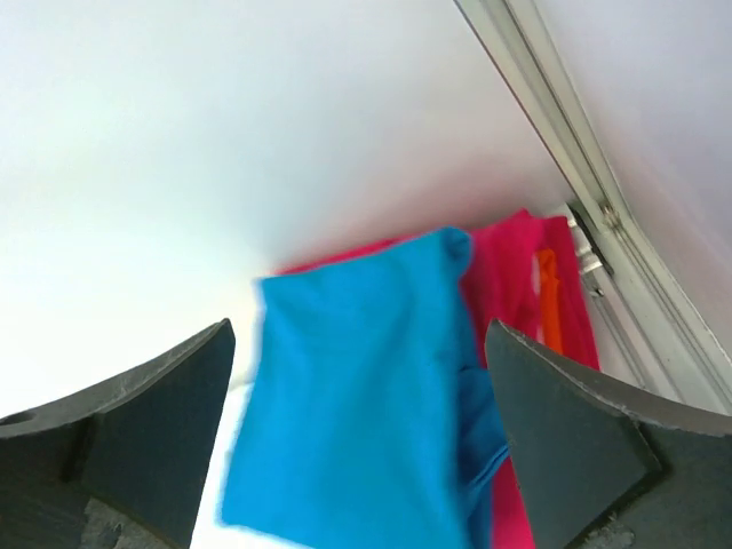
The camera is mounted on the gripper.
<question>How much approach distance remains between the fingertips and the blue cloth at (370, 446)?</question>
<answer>1.8 cm</answer>
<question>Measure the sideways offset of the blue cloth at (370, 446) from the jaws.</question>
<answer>0.6 cm to the right</answer>
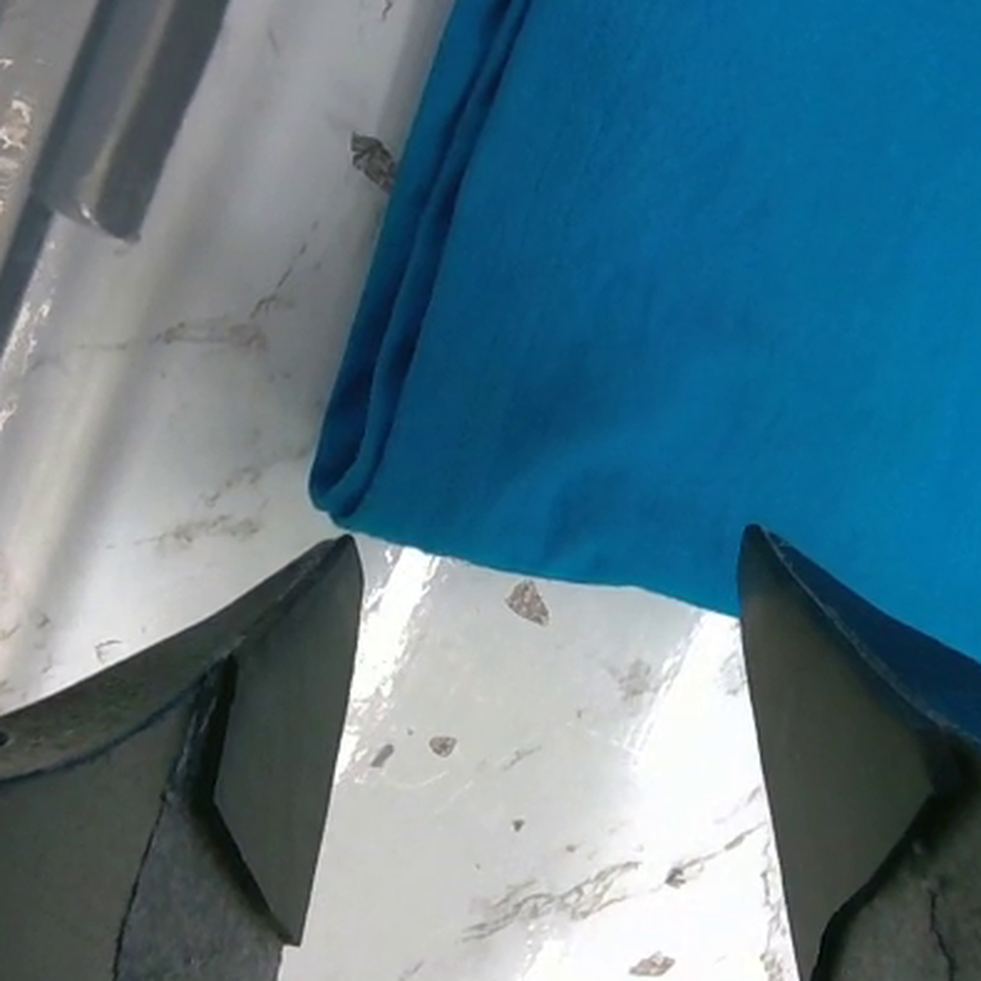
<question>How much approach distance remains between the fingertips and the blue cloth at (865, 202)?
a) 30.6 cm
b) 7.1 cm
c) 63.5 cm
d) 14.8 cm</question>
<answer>b</answer>
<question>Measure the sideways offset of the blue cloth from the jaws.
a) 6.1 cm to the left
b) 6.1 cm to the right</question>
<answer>b</answer>
